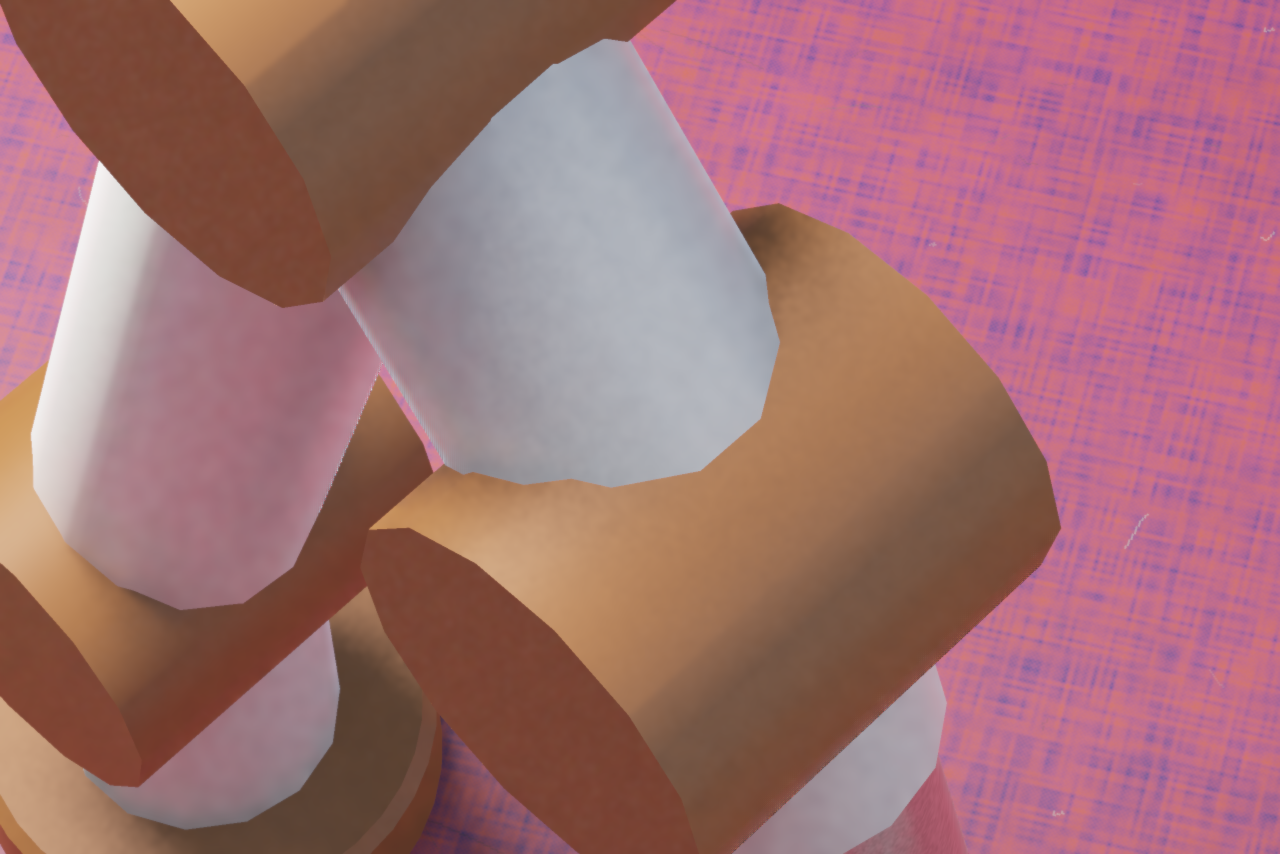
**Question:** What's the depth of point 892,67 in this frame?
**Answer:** ~1.79 m

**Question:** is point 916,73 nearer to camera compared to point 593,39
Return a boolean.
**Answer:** false

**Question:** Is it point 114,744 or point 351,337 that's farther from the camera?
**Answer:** point 114,744

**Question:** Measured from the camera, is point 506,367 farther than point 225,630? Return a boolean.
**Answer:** false

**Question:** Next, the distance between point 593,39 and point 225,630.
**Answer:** ~0.38 m

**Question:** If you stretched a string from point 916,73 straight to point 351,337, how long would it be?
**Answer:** ~0.53 m

